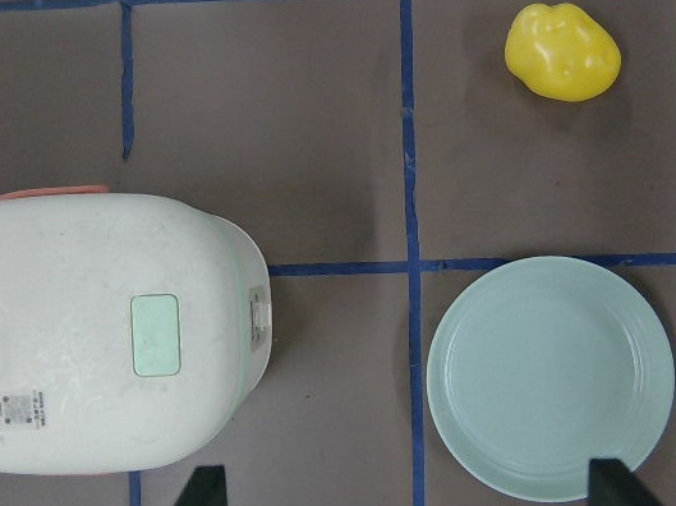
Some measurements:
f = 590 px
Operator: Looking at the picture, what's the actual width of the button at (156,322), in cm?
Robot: Around 2.6cm across.
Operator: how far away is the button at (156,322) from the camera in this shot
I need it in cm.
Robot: Roughly 32.8cm.
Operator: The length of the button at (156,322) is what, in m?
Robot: About 0.044m, I think.
